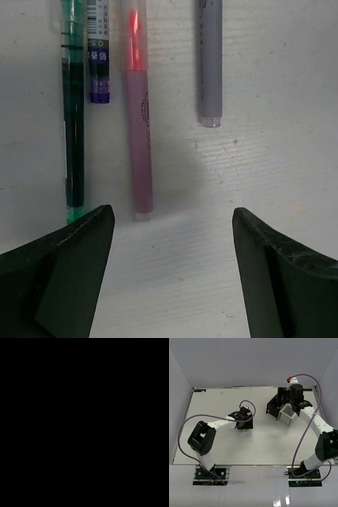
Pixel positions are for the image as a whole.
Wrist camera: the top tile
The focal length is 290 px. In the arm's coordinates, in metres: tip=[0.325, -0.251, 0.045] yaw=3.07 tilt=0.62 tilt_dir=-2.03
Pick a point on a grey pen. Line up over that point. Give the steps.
Grey pen: at (209, 66)
Going straight down, the gripper lands at: (162, 196)
Gap right in the picture ≈ 0.023 m
Gap up in the picture ≈ 0.071 m
Picture right, in the arm's axes = (cos(yaw), sin(yaw)) = (cos(3.07), sin(3.07)) = (-0.997, 0.072)
Picture up, in the arm's axes = (-sin(yaw), cos(yaw)) = (-0.072, -0.997)
Move = gap right × picture right + gap up × picture up = 0.023 × (-0.997, 0.072) + 0.071 × (-0.072, -0.997) = (-0.028, -0.069) m
Goal = tip + move = (0.325, -0.251) + (-0.028, -0.069) = (0.297, -0.320) m
Length of the move = √((-0.028)² + (-0.069)²) = 0.074 m
Lined up before moving (within 0.02 m)? 0.074 ≥ 0.02, so no
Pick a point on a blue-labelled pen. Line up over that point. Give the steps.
Blue-labelled pen: at (97, 59)
Going straight down, the gripper lands at: (162, 196)
Gap right in the picture ≈ -0.030 m
Gap up in the picture ≈ 0.074 m
Picture right, in the arm's axes = (cos(yaw), sin(yaw)) = (cos(3.07), sin(3.07)) = (-0.997, 0.072)
Picture up, in the arm's axes = (-sin(yaw), cos(yaw)) = (-0.072, -0.997)
Move = gap right × picture right + gap up × picture up = -0.030 × (-0.997, 0.072) + 0.074 × (-0.072, -0.997) = (0.025, -0.076) m
Goal = tip + move = (0.325, -0.251) + (0.025, -0.076) = (0.350, -0.327) m
Length of the move = √(0.025² + (-0.076)²) = 0.080 m
Lined up before moving (within 0.02 m)? 0.080 ≥ 0.02, so no
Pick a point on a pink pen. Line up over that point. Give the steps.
Pink pen: at (140, 133)
Going straight down, the gripper lands at: (162, 196)
Gap right in the picture ≈ -0.013 m
Gap up in the picture ≈ 0.039 m
Picture right, in the arm's axes = (cos(yaw), sin(yaw)) = (cos(3.07), sin(3.07)) = (-0.997, 0.072)
Picture up, in the arm's axes = (-sin(yaw), cos(yaw)) = (-0.072, -0.997)
Move = gap right × picture right + gap up × picture up = -0.013 × (-0.997, 0.072) + 0.039 × (-0.072, -0.997) = (0.010, -0.040) m
Goal = tip + move = (0.325, -0.251) + (0.010, -0.040) = (0.335, -0.291) m
Length of the move = √(0.010² + (-0.040)²) = 0.041 m
Lined up before moving (within 0.02 m)? 0.041 ≥ 0.02, so no
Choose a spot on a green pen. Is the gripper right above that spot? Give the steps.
Green pen: at (73, 148)
Going straight down, the gripper lands at: (162, 196)
Gap right in the picture ≈ -0.045 m
Gap up in the picture ≈ 0.033 m
Picture right, in the arm's axes = (cos(yaw), sin(yaw)) = (cos(3.07), sin(3.07)) = (-0.997, 0.072)
Picture up, in the arm's axes = (-sin(yaw), cos(yaw)) = (-0.072, -0.997)
Move = gap right × picture right + gap up × picture up = -0.045 × (-0.997, 0.072) + 0.033 × (-0.072, -0.997) = (0.042, -0.036) m
Goal = tip + move = (0.325, -0.251) + (0.042, -0.036) = (0.367, -0.287) m
Length of the move = √(0.042² + (-0.036)²) = 0.055 m
Lined up (within 0.02 m)? 0.055 ≥ 0.02, so no
